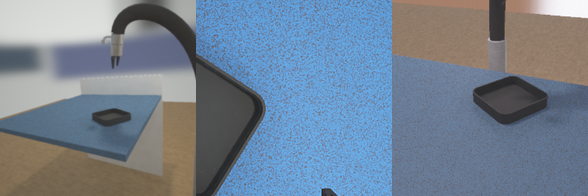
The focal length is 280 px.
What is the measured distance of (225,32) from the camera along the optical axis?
434mm

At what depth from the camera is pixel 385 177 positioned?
1.660ft

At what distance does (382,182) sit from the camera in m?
0.504

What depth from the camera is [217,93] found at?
16.76 inches

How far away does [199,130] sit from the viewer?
1.368ft

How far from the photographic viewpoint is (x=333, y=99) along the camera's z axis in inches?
18.91

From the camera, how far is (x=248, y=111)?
43.8 cm

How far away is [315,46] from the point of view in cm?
47.3
